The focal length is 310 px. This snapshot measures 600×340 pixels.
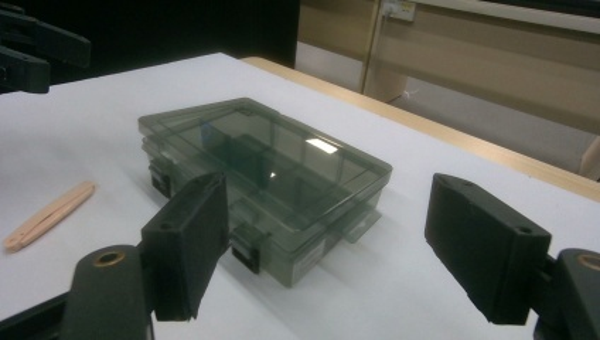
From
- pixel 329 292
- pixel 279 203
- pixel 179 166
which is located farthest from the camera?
pixel 279 203

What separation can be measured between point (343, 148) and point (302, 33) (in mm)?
1889

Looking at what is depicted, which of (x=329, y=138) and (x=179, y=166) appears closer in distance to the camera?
(x=179, y=166)

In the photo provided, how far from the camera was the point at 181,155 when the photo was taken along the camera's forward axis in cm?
25.6

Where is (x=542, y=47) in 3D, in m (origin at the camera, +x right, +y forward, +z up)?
(0.971, 1.218, 0.488)

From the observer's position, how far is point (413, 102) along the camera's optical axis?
6.901 feet

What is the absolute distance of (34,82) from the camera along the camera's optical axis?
209 millimetres

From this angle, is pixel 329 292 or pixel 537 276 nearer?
pixel 537 276

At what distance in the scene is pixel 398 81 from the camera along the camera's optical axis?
81.99 inches

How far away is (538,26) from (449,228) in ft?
5.08

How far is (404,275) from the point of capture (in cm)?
23.5

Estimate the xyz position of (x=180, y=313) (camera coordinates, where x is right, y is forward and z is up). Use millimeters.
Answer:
(-27, 69, -32)

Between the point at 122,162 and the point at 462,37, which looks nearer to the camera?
the point at 122,162

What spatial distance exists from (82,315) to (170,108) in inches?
16.78

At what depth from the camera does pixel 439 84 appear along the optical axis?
155.3 cm

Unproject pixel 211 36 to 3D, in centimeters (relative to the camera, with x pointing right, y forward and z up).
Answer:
(-31.5, 109.8, 47.9)

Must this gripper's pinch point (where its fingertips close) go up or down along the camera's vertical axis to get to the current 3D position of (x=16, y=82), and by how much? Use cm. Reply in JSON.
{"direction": "up", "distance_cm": 6.5}

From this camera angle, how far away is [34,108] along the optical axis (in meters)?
0.40

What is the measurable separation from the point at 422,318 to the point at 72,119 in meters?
0.44

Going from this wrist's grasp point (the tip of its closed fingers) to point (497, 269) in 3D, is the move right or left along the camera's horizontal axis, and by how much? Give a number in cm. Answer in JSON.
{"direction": "right", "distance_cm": 3.7}

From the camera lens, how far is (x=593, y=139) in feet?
6.06

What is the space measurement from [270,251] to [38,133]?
335 millimetres

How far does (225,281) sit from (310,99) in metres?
0.34

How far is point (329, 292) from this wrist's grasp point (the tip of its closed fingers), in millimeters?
135

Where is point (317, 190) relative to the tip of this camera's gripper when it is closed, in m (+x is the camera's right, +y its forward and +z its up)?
(0.006, 0.136, -0.010)

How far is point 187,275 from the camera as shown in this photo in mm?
67

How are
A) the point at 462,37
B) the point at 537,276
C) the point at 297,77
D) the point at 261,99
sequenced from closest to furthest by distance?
the point at 537,276 < the point at 261,99 < the point at 297,77 < the point at 462,37
